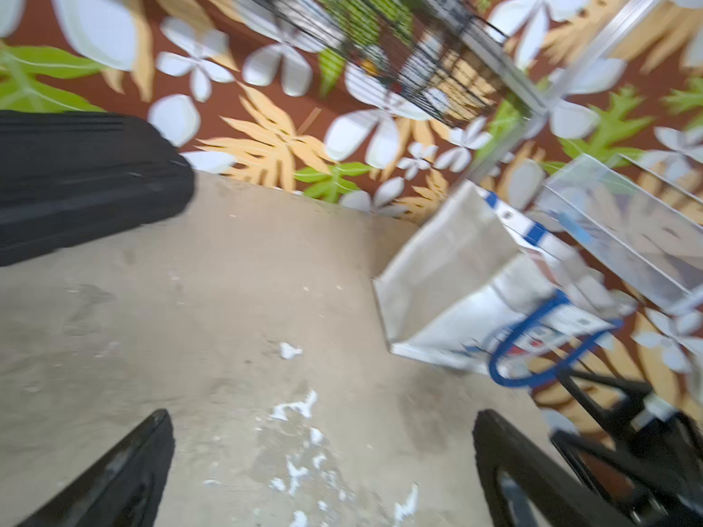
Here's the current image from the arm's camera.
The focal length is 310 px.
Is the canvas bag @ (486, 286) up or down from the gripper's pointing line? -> It's down.
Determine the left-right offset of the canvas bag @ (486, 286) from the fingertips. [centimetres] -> From here, 21.3 centimetres right.
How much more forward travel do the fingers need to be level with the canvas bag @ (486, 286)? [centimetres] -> The canvas bag @ (486, 286) is 28.0 centimetres ahead.
